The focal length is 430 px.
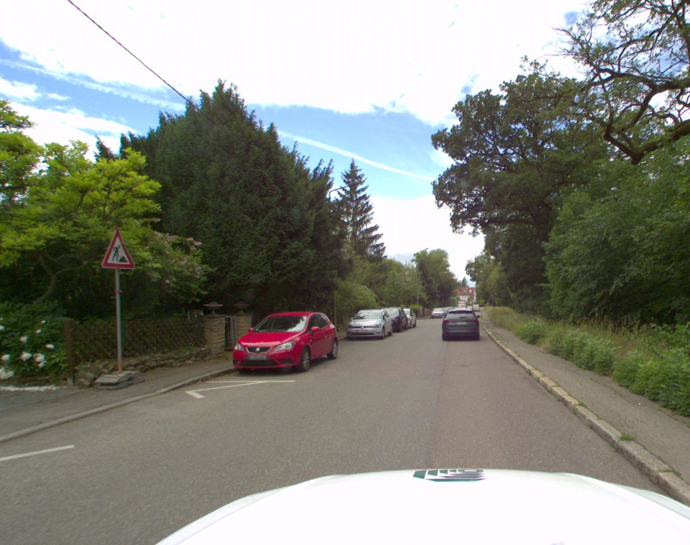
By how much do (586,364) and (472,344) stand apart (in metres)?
7.23

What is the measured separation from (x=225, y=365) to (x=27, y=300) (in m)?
4.01

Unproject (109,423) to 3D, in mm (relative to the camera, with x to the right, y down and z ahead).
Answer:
(-3015, 2013, 6443)

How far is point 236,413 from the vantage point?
6.60 metres

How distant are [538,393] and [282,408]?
417cm

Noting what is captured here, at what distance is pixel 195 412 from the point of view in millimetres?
6772

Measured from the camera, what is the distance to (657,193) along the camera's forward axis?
9.66 meters

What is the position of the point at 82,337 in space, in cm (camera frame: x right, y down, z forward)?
(-513, 137, 1011)

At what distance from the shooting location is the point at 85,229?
371 inches

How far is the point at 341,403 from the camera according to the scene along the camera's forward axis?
22.2 feet

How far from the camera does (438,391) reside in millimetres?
7396

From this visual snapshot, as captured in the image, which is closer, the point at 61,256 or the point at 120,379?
the point at 120,379

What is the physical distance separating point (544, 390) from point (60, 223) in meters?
9.25

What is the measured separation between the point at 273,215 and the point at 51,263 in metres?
5.77

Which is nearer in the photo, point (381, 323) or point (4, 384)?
point (4, 384)

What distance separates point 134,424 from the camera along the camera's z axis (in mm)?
6215

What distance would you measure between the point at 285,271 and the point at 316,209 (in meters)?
2.79

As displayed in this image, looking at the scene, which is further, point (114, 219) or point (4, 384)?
point (114, 219)

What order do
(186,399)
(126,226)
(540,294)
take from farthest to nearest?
(540,294) > (126,226) > (186,399)

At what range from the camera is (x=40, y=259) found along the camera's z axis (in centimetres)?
1046

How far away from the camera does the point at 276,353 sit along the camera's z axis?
10.2 meters

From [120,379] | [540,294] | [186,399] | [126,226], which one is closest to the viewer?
[186,399]

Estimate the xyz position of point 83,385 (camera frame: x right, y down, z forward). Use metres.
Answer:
(-4.63, 2.12, 9.08)
